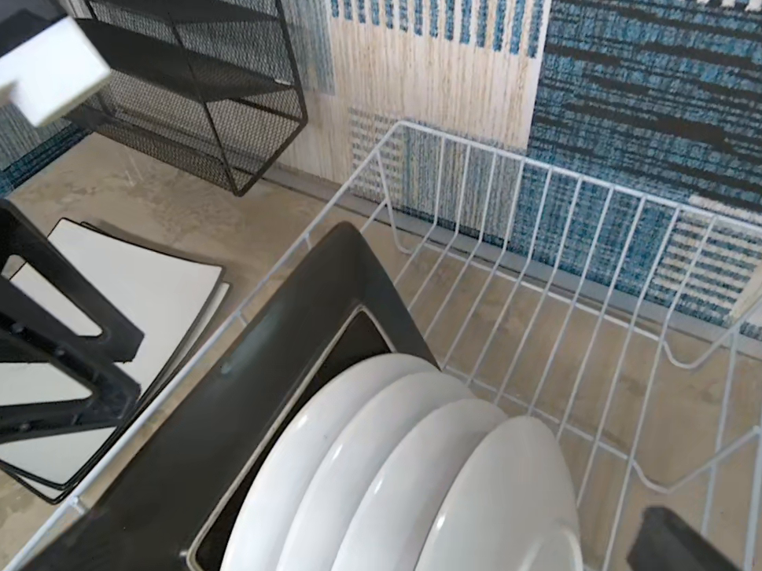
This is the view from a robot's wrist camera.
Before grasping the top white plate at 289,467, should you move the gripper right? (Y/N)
N
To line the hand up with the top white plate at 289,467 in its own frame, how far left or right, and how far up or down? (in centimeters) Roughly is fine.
4 cm to the left / 10 cm down
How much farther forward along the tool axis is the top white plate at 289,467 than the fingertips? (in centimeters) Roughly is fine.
Roughly 11 cm
